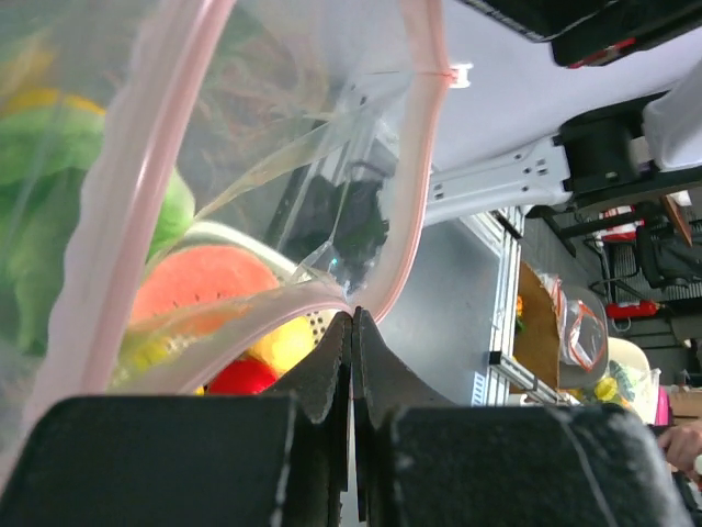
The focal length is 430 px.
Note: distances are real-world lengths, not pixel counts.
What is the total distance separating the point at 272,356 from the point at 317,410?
397 millimetres

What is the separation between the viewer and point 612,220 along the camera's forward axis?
356.2 cm

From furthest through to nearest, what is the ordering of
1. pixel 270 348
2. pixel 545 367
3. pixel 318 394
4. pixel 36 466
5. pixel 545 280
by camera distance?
1. pixel 545 280
2. pixel 545 367
3. pixel 270 348
4. pixel 318 394
5. pixel 36 466

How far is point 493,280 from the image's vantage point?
931 millimetres

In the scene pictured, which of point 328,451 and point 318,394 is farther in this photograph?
point 318,394

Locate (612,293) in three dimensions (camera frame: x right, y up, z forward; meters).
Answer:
(2.435, -0.273, 4.064)

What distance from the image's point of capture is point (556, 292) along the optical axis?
1.38 metres

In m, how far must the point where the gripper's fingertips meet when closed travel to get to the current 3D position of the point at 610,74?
0.66

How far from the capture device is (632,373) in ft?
5.09

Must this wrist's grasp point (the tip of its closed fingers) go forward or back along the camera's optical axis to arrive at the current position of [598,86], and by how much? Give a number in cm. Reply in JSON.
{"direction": "forward", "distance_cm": 49.1}

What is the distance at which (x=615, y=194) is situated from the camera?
1.345 ft

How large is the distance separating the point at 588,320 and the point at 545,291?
183 millimetres

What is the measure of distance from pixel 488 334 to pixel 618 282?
3.72 metres

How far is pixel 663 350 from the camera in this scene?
13.009ft

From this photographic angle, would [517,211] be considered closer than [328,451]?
No

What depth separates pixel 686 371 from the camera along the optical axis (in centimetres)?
395.5

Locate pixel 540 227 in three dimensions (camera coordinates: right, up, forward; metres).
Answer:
(1.435, 0.292, 3.359)

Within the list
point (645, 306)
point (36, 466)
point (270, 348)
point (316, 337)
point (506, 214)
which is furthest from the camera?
point (645, 306)

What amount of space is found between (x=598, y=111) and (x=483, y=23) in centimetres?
26.6

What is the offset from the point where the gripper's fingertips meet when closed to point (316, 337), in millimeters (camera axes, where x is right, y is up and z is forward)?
(-45, -65, 345)

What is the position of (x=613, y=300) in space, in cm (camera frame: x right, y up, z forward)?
(245.3, -33.6, 407.6)

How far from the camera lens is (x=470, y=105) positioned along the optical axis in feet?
2.39

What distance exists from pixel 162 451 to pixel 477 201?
1.499 ft

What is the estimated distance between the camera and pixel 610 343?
148.4 centimetres

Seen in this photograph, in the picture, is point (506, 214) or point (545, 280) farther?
point (545, 280)

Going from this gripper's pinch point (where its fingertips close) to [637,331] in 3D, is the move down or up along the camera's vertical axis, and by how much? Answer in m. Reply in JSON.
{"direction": "down", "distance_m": 0.604}

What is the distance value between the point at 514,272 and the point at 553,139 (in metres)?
0.62
